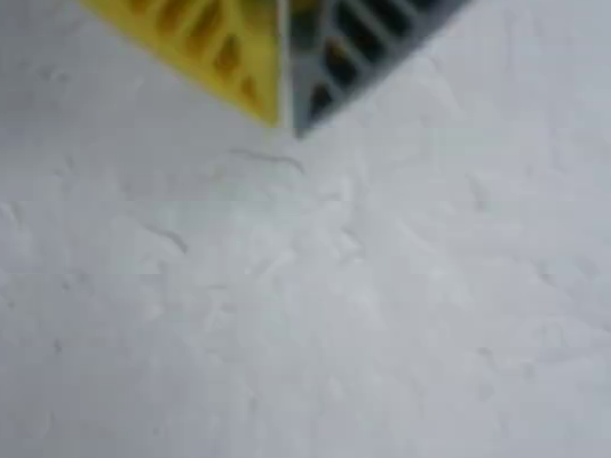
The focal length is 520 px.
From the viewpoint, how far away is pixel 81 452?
152 millimetres

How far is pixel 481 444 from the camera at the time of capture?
0.16 m

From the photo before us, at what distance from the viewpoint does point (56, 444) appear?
152 mm

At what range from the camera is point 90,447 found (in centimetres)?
15.3

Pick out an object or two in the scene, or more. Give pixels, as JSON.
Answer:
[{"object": "bare mat", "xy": [282, 340]}]
